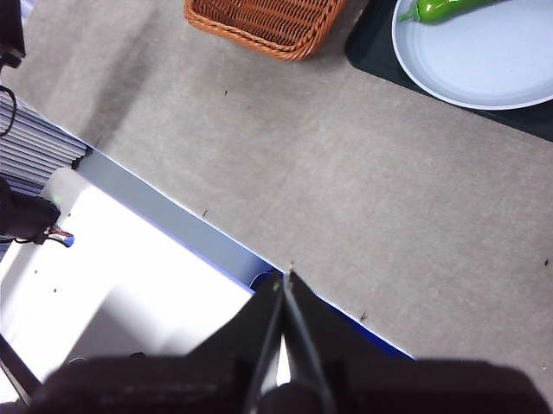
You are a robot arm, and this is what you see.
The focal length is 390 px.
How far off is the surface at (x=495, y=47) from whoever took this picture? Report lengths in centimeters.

37

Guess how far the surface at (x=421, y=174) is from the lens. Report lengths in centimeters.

38

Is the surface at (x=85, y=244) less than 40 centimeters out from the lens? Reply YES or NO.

NO

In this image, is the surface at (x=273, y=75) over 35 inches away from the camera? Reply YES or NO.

NO

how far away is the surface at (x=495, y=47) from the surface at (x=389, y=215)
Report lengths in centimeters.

19

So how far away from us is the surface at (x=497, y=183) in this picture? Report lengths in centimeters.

35

